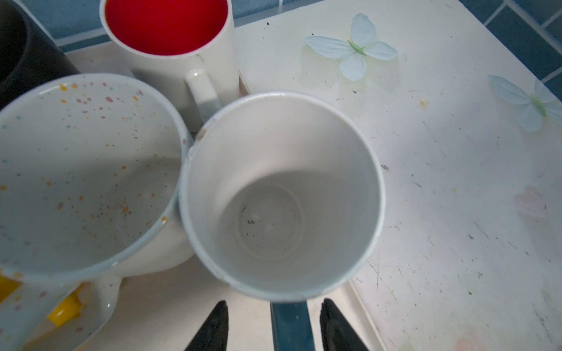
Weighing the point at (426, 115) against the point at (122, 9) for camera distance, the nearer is the point at (122, 9).
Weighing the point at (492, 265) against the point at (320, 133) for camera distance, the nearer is the point at (320, 133).
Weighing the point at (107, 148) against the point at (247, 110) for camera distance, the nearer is the point at (247, 110).
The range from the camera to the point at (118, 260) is 7.3 cm.
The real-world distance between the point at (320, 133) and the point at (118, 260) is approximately 9.9 cm.
